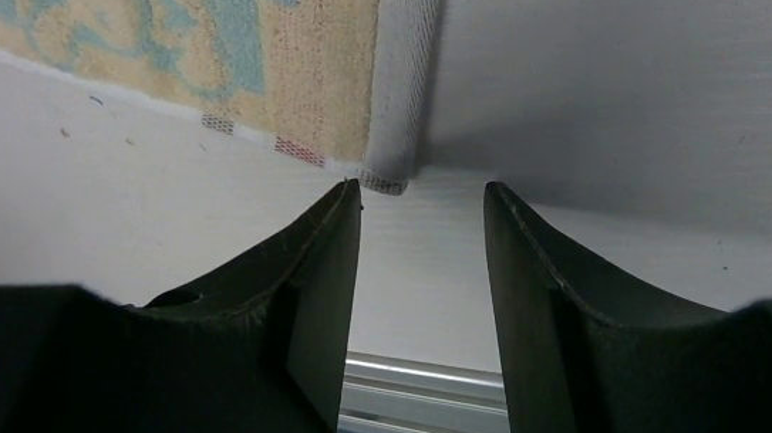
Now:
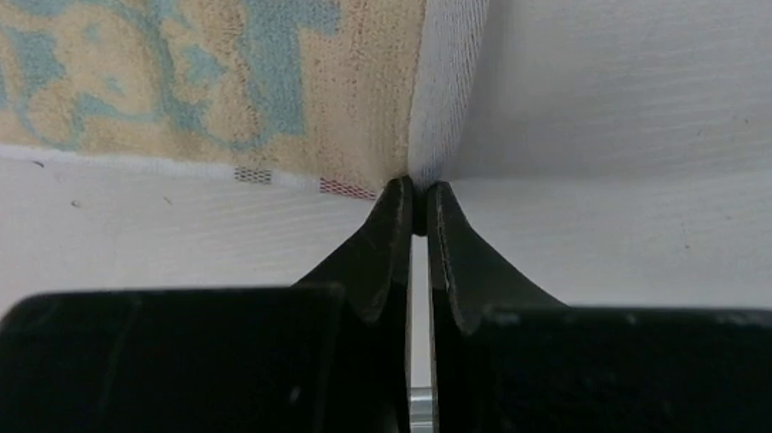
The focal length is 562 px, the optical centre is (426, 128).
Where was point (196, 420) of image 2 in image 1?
on the gripper
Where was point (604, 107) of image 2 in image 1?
[626, 98]
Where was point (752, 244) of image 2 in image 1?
out of view
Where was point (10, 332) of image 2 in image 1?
on the gripper
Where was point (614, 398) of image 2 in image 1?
on the gripper
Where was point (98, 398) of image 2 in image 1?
on the gripper
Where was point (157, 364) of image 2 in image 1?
on the gripper
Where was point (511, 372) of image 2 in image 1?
on the gripper
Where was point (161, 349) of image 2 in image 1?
on the gripper
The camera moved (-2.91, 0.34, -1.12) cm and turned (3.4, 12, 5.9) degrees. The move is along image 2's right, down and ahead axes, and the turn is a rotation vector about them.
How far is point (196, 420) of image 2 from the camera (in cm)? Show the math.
Same point in image 1: it moves with the camera, so can't triangulate
Depth: about 2.9 cm
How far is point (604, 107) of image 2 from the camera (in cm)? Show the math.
Same point in image 1: (626, 98)
Lens distortion: small
Without the rotation = (626, 98) rotated by (-3.4, -12, -5.9) degrees = (499, 119)
Disparity in x = 499 - 604 = -105 px
Pixels from centre = 499 - 426 = 73 px
Depth = (focal length * move right - pixels from centre * move ahead) / disparity = (562 * (-2.91) - 73 * (-1.12)) / (-105) = (-1635.42 - (-81.76)) / (-105) = -1553.66 / (-105) = 14.8 cm
